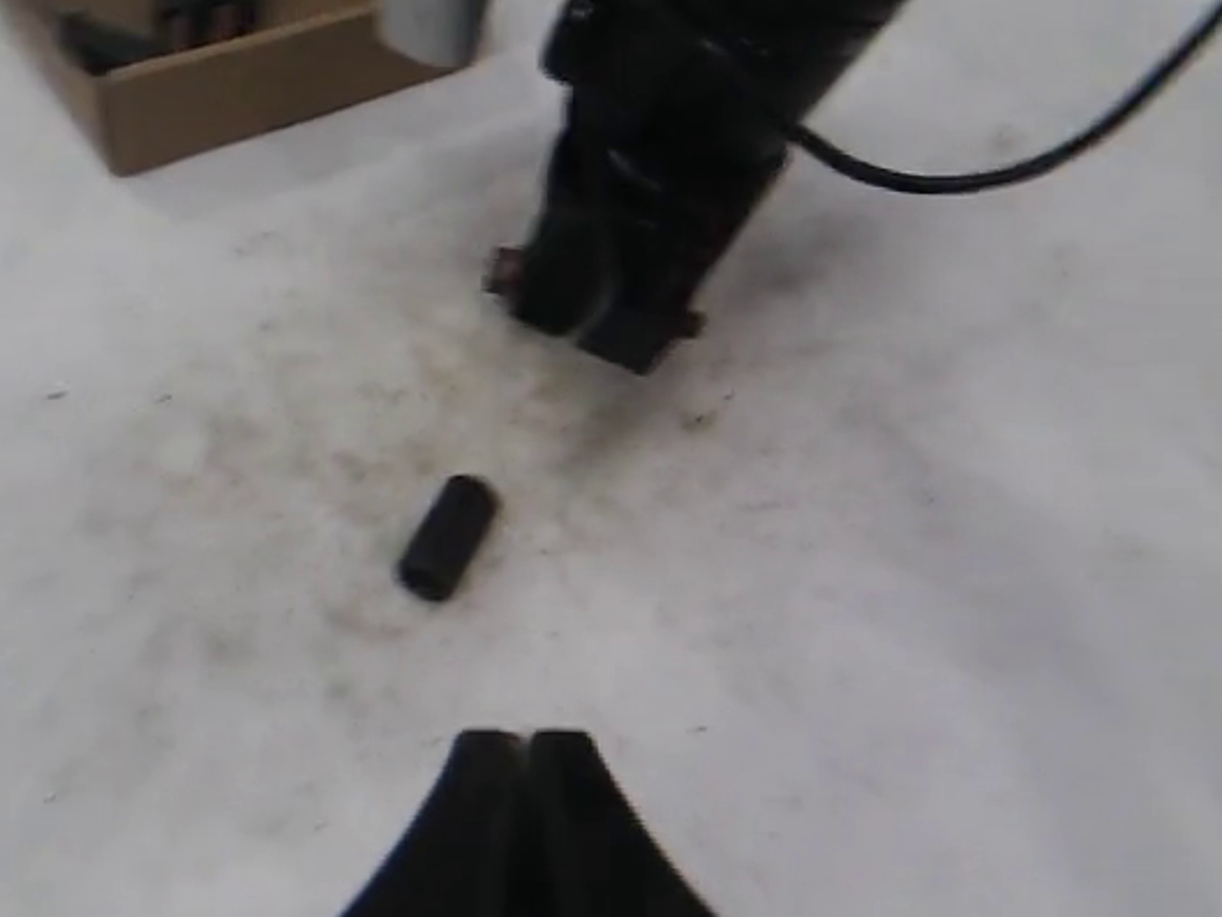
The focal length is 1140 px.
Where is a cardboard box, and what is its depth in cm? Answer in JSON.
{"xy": [317, 61], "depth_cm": 39.6}
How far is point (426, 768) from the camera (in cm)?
29.4
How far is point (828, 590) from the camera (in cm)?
34.7
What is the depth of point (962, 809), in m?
0.316
